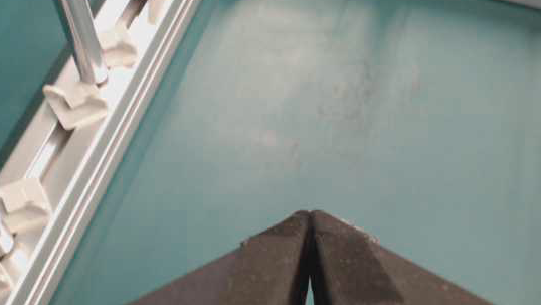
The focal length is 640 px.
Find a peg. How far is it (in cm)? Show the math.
Location: (79, 30)
Edge pixels: (63, 31), (94, 21)
Size in the image = √((94 − 63)² + (31 − 21)²) = 33 px
Actual size ≈ 1.2 cm
Distance from the camera = focal length × actual size / size in the image = 640 × 1.2 / 33 = 23.3 cm
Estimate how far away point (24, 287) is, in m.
0.23
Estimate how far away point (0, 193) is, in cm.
23.3
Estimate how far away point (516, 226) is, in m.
0.28
